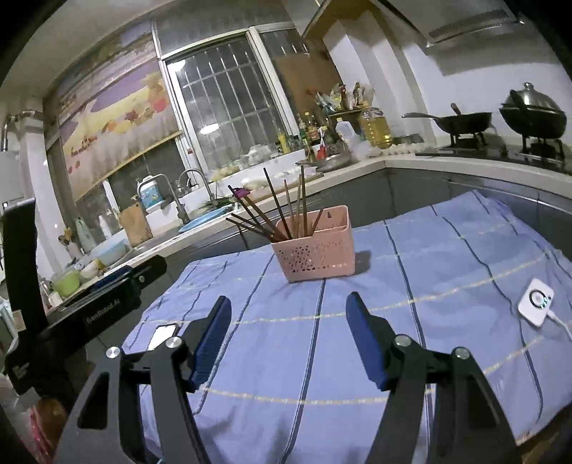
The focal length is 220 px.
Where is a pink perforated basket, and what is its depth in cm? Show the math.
Location: (326, 253)
Edges: (273, 250), (352, 239)
Apparent size = sqrt((352 - 273)**2 + (250 - 239)**2) = 80 px
True size ~ 15.8 cm
Distance = focal length * true size / apparent size = 220 * 15.8 / 80 = 43.5 cm
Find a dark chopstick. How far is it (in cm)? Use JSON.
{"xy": [286, 227], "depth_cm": 49.1}
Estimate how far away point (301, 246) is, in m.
0.429
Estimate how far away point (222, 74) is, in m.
1.264
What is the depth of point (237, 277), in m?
0.576
